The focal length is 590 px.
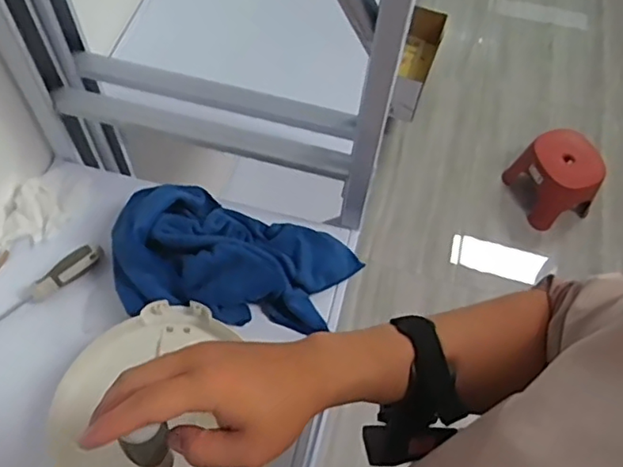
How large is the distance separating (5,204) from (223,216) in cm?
27.1

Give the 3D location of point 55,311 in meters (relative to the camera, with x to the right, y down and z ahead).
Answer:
(-0.284, 0.087, 0.661)

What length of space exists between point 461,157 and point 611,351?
1960 millimetres

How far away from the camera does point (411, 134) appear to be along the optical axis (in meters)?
2.075

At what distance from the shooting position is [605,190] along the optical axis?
1921 millimetres

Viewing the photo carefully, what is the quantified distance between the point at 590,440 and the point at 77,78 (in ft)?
2.208

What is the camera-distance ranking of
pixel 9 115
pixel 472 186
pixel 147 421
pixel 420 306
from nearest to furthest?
pixel 147 421, pixel 9 115, pixel 420 306, pixel 472 186

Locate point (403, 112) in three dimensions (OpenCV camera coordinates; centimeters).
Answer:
(29.9, -39.3, 191.4)

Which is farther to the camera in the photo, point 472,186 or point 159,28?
point 472,186

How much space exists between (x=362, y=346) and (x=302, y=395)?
6.2cm

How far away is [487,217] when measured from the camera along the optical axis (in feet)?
6.786

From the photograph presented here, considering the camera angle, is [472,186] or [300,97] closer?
[300,97]

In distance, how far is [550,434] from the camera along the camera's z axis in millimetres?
296

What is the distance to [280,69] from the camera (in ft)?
2.243

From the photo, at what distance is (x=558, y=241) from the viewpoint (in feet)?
6.608

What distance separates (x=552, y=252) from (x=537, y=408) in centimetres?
189.5

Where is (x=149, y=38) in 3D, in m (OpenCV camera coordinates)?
(-0.191, -0.231, 0.701)

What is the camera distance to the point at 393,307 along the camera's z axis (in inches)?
69.24

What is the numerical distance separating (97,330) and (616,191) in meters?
1.788

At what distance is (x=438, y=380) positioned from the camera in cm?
43.6

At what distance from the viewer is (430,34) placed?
6.569 ft

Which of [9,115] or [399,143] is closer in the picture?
[9,115]

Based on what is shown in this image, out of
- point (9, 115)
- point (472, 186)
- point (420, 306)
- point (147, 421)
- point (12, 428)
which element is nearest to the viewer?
point (147, 421)
